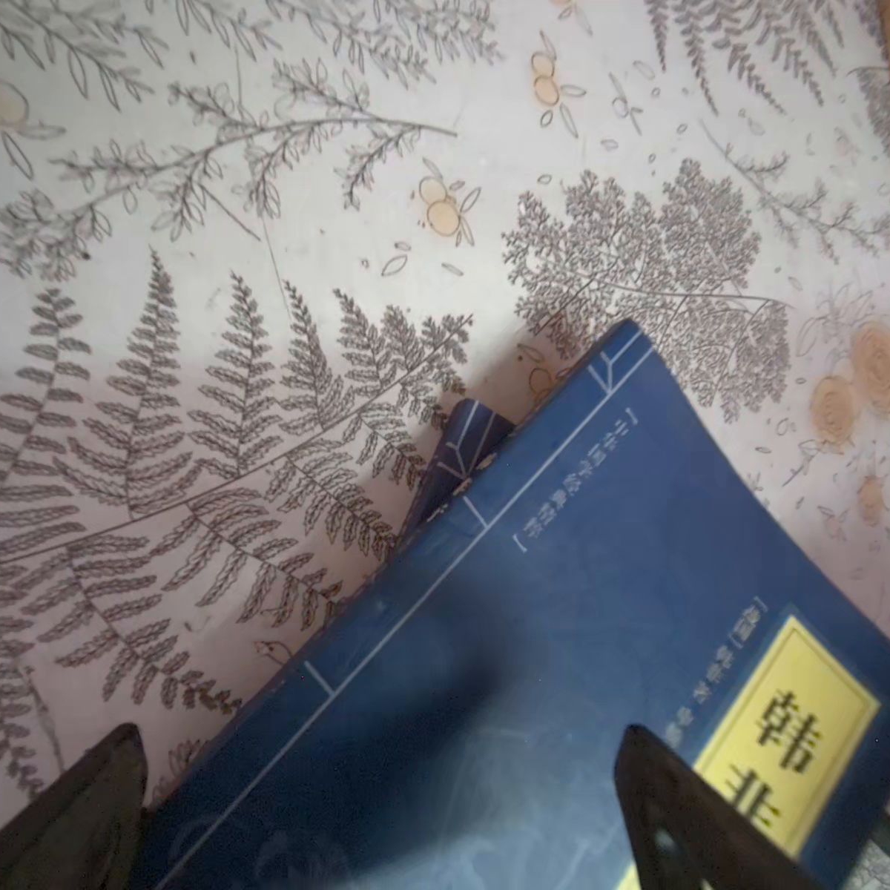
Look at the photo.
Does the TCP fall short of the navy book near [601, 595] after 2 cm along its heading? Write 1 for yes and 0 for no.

1

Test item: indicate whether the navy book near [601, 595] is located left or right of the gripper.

right

